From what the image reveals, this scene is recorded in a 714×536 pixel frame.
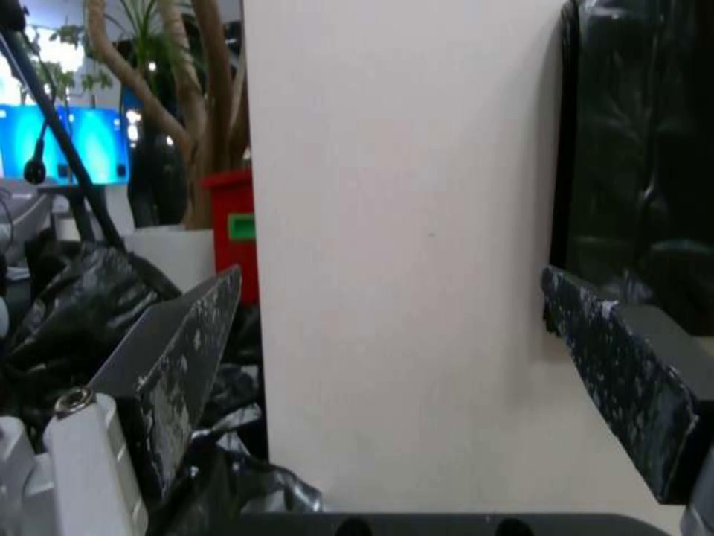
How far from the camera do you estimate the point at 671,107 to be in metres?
0.406

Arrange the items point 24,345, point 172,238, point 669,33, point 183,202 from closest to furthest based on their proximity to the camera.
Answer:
point 669,33 → point 24,345 → point 172,238 → point 183,202

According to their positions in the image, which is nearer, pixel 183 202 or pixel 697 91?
pixel 697 91

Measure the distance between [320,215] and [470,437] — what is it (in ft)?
1.100

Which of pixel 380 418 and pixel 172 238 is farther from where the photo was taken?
pixel 172 238

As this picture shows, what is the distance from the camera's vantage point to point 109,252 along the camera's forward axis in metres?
0.573

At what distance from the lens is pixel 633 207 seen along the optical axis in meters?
0.426

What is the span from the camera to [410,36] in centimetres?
49.6

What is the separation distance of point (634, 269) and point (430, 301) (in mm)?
251

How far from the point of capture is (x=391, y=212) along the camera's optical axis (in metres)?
0.528

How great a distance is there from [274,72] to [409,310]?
1.100ft

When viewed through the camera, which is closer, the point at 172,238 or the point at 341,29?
the point at 341,29

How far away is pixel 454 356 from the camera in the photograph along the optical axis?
1.742 ft

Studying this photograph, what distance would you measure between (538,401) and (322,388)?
0.321 m

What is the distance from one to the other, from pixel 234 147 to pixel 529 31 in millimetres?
742

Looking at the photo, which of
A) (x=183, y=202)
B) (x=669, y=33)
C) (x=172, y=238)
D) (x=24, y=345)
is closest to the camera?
(x=669, y=33)

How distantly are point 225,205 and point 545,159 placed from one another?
1.897 feet

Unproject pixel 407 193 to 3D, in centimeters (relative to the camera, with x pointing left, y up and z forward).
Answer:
(-7.3, 8.2, 52.0)

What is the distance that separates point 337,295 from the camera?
56.1cm

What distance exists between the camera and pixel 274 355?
59.6cm

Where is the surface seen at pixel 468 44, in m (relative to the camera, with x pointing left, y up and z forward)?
(-0.149, 0.225, 0.480)

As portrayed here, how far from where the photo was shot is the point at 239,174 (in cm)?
70.4

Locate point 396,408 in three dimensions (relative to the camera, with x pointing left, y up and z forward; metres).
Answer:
(-0.063, -0.159, 0.559)
